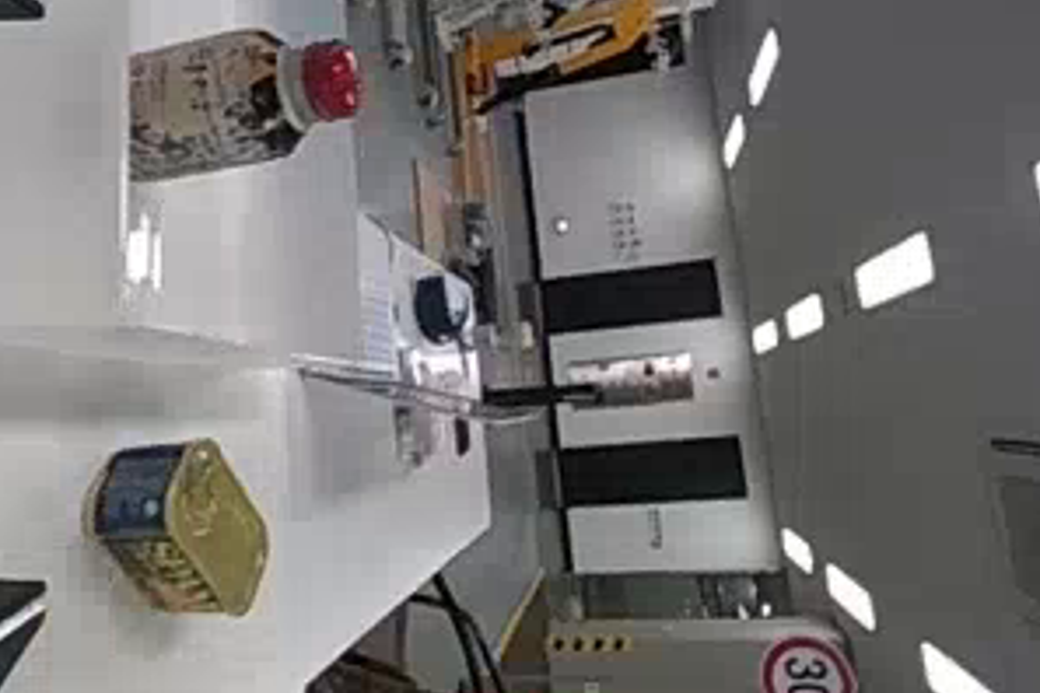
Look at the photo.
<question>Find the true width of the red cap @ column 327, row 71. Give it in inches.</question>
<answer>1 in</answer>
